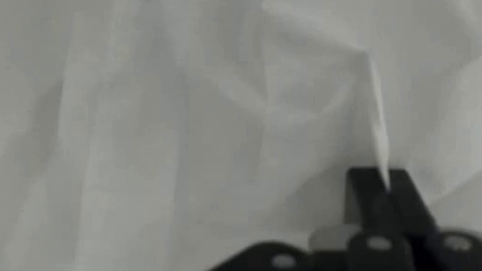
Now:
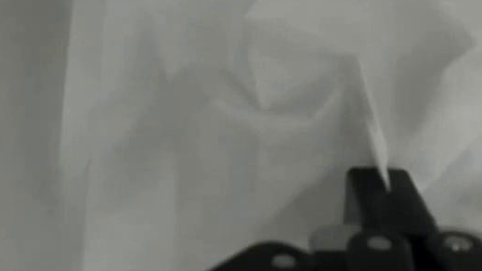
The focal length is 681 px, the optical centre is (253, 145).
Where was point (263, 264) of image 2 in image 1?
on the gripper
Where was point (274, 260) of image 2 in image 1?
on the gripper
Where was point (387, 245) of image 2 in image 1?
on the gripper
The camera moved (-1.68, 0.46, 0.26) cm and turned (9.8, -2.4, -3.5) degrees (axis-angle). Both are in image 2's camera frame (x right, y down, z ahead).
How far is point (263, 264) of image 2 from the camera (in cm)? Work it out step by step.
In image 1: it moves with the camera, so can't triangulate
Depth: about 11.9 cm
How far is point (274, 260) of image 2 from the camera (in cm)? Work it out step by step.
In image 1: it moves with the camera, so can't triangulate
Depth: about 12.0 cm
